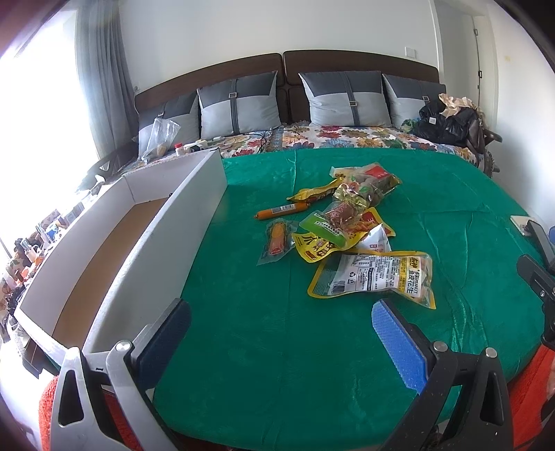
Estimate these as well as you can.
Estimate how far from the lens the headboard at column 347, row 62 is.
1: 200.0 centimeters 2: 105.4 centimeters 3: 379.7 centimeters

2: 105.4 centimeters

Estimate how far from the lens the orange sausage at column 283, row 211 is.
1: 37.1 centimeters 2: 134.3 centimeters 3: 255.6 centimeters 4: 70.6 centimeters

1: 37.1 centimeters

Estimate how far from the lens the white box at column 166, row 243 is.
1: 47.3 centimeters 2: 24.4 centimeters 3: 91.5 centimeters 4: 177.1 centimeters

2: 24.4 centimeters

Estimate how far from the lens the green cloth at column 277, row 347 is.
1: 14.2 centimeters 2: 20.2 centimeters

2: 20.2 centimeters

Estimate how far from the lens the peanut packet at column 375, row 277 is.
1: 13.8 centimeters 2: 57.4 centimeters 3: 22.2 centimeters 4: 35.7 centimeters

3: 22.2 centimeters

